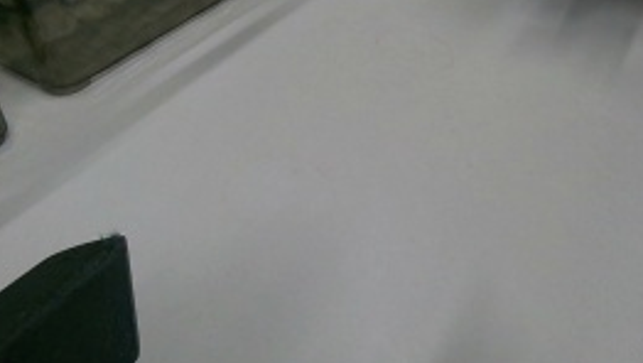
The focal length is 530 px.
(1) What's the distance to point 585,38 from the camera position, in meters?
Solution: 0.302 m from the camera.
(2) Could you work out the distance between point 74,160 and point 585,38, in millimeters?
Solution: Somewhere around 272 mm.
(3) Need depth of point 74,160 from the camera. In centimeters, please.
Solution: 19.5 cm.
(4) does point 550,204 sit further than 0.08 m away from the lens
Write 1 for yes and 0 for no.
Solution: 1
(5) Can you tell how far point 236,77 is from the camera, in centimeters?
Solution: Approximately 24.1 cm.
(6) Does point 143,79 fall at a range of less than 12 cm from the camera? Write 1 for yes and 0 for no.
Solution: 0
